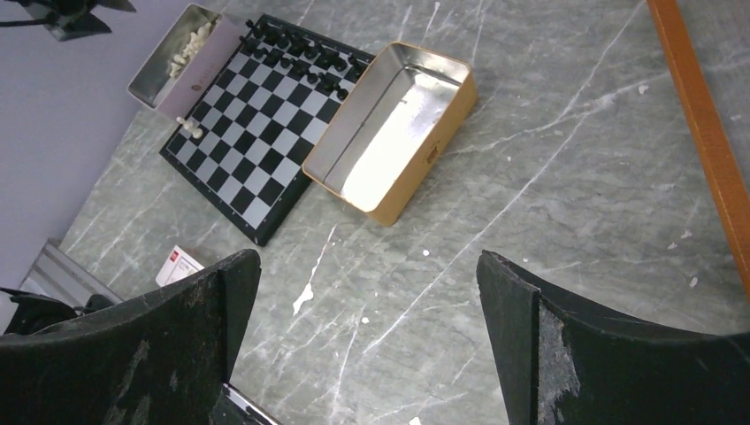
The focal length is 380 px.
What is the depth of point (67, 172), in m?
0.661
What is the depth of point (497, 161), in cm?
40.2
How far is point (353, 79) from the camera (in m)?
0.495
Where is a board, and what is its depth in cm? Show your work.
Pixel: (261, 112)
Endpoints: (210, 201), (329, 39)
Span in the image = √((329 - 210)² + (201 - 39)²) = 201 px
True span ≈ 28.0 cm
Depth = focal length · true span / span in the image = 380 · 28.0 / 201 = 52.9 cm
